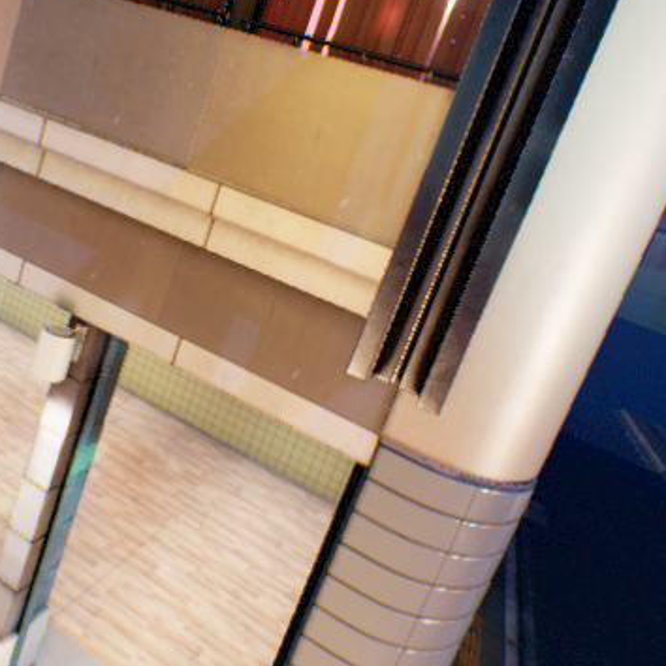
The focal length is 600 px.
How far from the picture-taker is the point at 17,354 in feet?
43.5

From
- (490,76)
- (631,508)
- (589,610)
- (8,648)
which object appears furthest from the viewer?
(631,508)

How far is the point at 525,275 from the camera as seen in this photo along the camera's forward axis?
4093mm

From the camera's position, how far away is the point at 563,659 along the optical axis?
453 inches

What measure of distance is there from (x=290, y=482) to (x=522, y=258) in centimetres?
976

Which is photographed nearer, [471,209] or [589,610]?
[471,209]

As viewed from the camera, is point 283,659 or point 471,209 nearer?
point 471,209

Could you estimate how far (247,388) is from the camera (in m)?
4.77

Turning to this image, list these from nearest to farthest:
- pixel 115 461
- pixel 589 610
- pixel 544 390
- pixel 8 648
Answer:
pixel 544 390 → pixel 8 648 → pixel 115 461 → pixel 589 610

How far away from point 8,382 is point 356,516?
10.1 m

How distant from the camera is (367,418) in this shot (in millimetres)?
4554

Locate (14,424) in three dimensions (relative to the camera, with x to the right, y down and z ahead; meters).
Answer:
(-5.93, 1.67, 10.73)

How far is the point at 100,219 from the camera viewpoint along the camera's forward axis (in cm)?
493

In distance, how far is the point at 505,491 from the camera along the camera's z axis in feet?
15.1

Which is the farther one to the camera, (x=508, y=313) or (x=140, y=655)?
(x=140, y=655)

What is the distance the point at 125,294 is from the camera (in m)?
4.97

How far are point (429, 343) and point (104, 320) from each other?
3603mm

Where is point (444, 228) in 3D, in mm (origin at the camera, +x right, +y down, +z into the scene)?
(399, -394, 2249)

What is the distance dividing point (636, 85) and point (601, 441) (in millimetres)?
25409

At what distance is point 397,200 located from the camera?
160 inches

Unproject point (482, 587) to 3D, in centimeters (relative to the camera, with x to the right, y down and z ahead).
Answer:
(111, 193, 503)

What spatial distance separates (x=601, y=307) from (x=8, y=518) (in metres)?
8.31

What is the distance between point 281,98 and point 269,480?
31.9 feet
